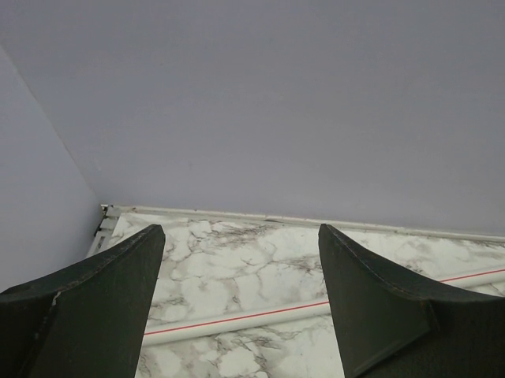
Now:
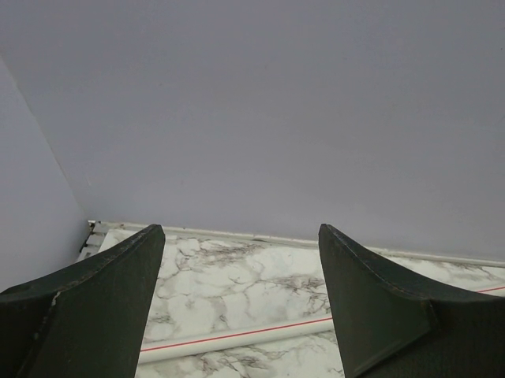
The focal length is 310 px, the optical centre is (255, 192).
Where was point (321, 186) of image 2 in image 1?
[333, 164]
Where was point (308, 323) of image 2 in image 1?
[321, 304]
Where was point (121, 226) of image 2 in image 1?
[134, 209]
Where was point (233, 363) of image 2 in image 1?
[247, 343]
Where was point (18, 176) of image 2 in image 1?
[27, 163]
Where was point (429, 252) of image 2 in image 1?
[448, 230]
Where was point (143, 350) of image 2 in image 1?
[158, 332]
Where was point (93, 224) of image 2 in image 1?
[106, 208]
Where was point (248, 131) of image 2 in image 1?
[256, 109]
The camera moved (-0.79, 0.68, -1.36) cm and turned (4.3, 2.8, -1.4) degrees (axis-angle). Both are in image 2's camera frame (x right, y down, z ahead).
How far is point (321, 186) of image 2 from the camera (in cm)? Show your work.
Same point in image 1: (333, 164)
Lens distortion: small
Without the rotation = (333, 164) rotated by (-4.3, -2.8, 1.4) degrees = (317, 189)
Shift in x = 317 - 321 = -4 px, too small to triangulate
Depth by eye: about 51.8 cm
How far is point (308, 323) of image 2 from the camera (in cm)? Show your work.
Same point in image 1: (321, 304)
Lens distortion: small
Without the rotation = (321, 304) rotated by (-4.3, -2.8, 1.4) degrees = (304, 331)
Shift in y = 331 - 323 = 8 px, too small to triangulate
Depth by eye: about 51.1 cm
